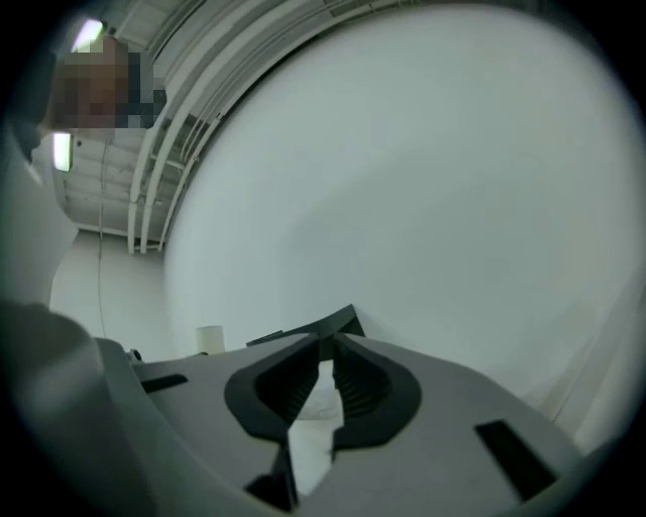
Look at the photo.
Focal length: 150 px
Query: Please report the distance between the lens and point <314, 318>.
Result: Roughly 26.2 centimeters from the viewpoint.
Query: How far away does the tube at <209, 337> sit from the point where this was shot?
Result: I'd estimate 18.5 centimeters.
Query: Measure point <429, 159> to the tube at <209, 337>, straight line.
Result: About 44.4 centimeters, straight-line.
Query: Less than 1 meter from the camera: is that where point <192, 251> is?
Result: Yes
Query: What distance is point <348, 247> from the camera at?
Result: The depth is 24.4 centimeters.
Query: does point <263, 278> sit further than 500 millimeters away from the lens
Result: No
